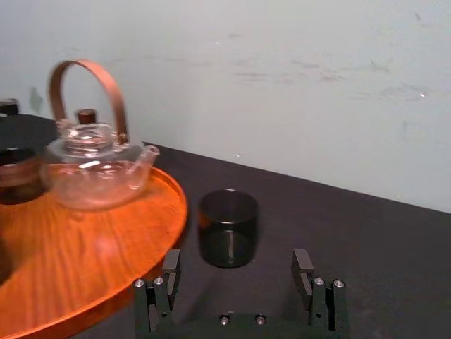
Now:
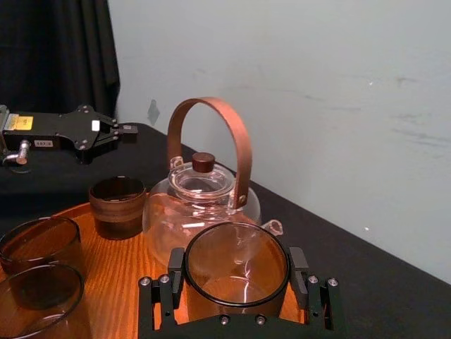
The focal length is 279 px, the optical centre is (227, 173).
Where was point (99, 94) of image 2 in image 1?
out of view
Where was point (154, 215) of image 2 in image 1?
[52, 167]
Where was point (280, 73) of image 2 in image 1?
[147, 42]
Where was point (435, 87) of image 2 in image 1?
[253, 38]
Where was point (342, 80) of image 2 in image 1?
[194, 41]
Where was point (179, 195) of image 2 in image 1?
[71, 146]
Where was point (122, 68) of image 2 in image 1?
out of view
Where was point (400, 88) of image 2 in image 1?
[233, 42]
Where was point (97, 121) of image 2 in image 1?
out of view
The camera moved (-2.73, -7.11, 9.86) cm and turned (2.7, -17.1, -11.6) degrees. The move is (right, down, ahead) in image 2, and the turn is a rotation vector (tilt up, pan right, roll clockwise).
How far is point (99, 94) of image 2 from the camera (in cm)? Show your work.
In image 1: out of view, so can't triangulate
Depth: about 93.6 cm
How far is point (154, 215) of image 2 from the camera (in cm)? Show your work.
In image 1: (52, 167)
Lens distortion: small
Without the rotation = (52, 167) rotated by (-2.7, 17.1, 11.6) degrees = (155, 157)
Parallax in y = 157 - 215 = -58 px
Pixels from centre = 157 - 173 = -16 px
Depth = (focal length * move down - pixels from centre * move ahead) / parallax = (279 * (-7.11) - (-16) * 9.86) / (-58) = (-1983.69 - (-157.76)) / (-58) = -1825.93 / (-58) = 31.5 cm
